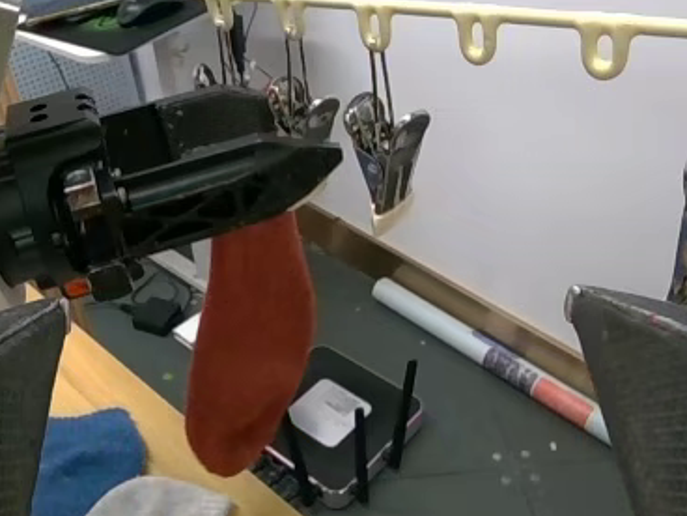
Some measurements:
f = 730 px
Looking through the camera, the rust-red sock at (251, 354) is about 31.4 cm away.
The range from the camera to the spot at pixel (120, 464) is 38.9 cm.
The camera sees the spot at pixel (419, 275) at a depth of 144.1 cm.
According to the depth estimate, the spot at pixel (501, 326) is 132.0 cm from the camera.
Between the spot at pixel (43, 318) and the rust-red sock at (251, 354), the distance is 22.4 cm.
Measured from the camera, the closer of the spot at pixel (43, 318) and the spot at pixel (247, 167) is the spot at pixel (43, 318).
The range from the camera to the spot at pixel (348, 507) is 109.8 cm.
